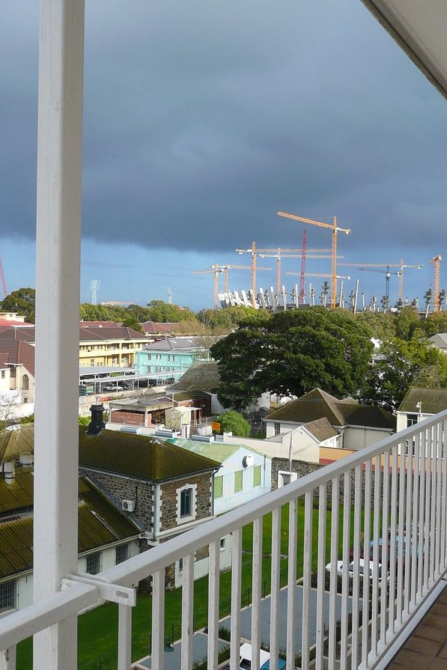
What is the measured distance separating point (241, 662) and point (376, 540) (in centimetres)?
81

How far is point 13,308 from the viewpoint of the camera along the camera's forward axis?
1.35 m

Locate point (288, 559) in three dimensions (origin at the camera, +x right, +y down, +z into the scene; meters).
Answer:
(0.15, 0.52, 1.46)

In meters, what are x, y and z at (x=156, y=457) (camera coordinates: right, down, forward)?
(-0.27, 0.49, 2.50)

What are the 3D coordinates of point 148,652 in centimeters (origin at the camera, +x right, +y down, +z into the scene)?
(-13, 56, 111)

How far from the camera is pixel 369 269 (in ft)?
34.5

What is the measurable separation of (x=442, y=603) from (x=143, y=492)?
1.38 m

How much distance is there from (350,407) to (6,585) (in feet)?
16.3

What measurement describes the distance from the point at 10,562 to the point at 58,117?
0.94m

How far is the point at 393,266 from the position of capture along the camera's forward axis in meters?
10.7

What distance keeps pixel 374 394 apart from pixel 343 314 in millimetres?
1176

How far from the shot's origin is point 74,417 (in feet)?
2.95

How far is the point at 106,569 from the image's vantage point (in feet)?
3.14

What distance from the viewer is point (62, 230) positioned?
860mm

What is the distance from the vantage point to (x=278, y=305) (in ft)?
23.3

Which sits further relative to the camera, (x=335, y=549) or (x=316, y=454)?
(x=316, y=454)

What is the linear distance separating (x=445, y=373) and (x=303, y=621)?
5.53 m

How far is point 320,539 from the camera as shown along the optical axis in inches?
62.9

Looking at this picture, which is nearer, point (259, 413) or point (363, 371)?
point (259, 413)

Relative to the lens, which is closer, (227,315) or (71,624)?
(71,624)

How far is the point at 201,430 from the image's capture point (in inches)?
163

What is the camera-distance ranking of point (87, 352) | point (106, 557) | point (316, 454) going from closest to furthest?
point (106, 557) < point (87, 352) < point (316, 454)

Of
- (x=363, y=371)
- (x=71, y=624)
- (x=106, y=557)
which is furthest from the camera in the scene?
(x=363, y=371)
